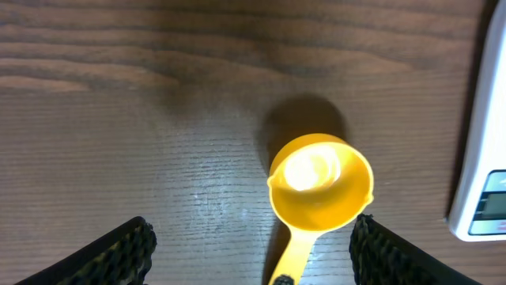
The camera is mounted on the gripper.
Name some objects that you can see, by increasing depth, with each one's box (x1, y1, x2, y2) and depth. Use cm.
- white digital kitchen scale: [448, 0, 506, 241], 18.5 cm
- yellow measuring scoop: [267, 134, 373, 285], 18.8 cm

